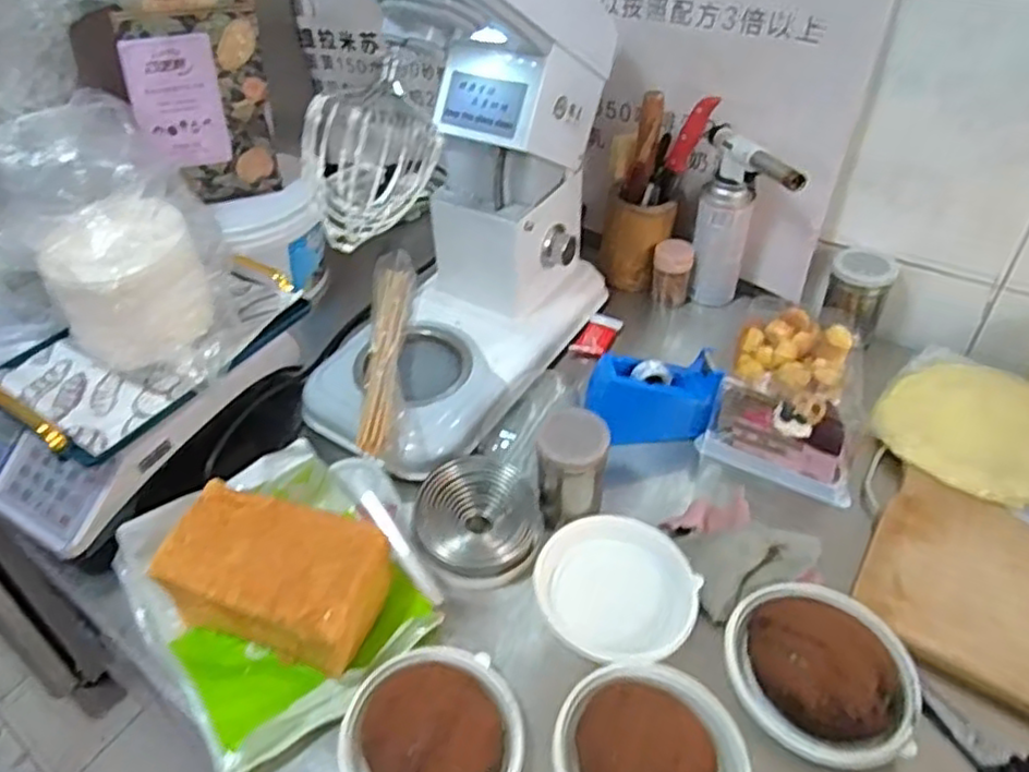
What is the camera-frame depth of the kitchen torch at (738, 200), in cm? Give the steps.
Opposite edges: (778, 158), (690, 298)
Real span across the view ≈ 20.7 cm
Span in the image = √((778 - 690)² + (298 - 158)²) = 165 px
Focal length ≈ 720 px
Depth = focal length · real span / span in the image = 720 · 20.7 / 165 = 90.3 cm
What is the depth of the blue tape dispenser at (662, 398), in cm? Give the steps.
Opposite edges: (585, 400), (719, 398)
Real span across the view ≈ 14.8 cm
Span in the image = √((719 - 585)² + (400 - 398)²) = 134 px
Depth = focal length · real span / span in the image = 720 · 14.8 / 134 = 79.5 cm
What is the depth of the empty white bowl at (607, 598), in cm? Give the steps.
Opposite edges: (532, 582), (703, 582)
Real span across the view ≈ 15.4 cm
Span in the image = 703 - 532 = 171 px
Depth = focal length · real span / span in the image = 720 · 15.4 / 171 = 64.8 cm
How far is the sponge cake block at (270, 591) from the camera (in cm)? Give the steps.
Opposite edges: (165, 537), (379, 616)
Real span across the view ≈ 20.4 cm
Span in the image = √((379 - 165)² + (616 - 537)²) = 228 px
Depth = focal length · real span / span in the image = 720 · 20.4 / 228 = 64.4 cm
